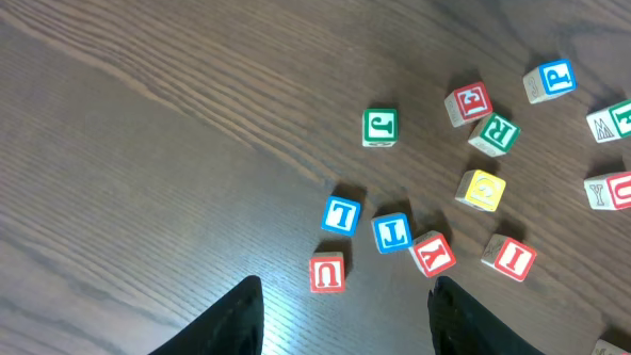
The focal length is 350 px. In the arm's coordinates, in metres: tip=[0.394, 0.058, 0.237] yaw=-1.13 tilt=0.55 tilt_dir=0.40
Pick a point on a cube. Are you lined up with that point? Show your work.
Cube: at (550, 79)
Going straight down, the gripper lands at: (335, 234)
Gap right in the image ≈ 0.198 m
Gap up in the image ≈ 0.144 m
Image right, in the arm's axes = (cos(yaw), sin(yaw)) = (cos(-1.13), sin(-1.13)) = (0.427, -0.904)
Image up, in the arm's axes = (-sin(yaw), cos(yaw)) = (0.904, 0.427)
Move = gap right · image right + gap up · image up = 0.198 · (0.427, -0.904) + 0.144 · (0.904, 0.427) = (0.215, -0.118) m
Goal = tip + move = (0.394, 0.058) + (0.215, -0.118) = (0.609, -0.060) m
Length of the move = √(0.215² + (-0.118)²) = 0.245 m
Lined up (within 0.02 m)? 0.245 ≥ 0.02, so no
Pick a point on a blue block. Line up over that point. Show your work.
Blue block: at (342, 210)
Going straight down, the gripper lands at: (335, 234)
Gap right in the image ≈ 0.006 m
Gap up in the image ≈ 0.020 m
Image right, in the arm's axes = (cos(yaw), sin(yaw)) = (cos(-1.13), sin(-1.13)) = (0.427, -0.904)
Image up, in the arm's axes = (-sin(yaw), cos(yaw)) = (0.904, 0.427)
Move = gap right · image right + gap up · image up = 0.006 · (0.427, -0.904) + 0.020 · (0.904, 0.427) = (0.021, 0.003) m
Goal = tip + move = (0.394, 0.058) + (0.021, 0.003) = (0.415, 0.061) m
Length of the move = √(0.021² + 0.003²) = 0.021 m
Lined up before moving (within 0.02 m)? 0.021 ≥ 0.02, so no
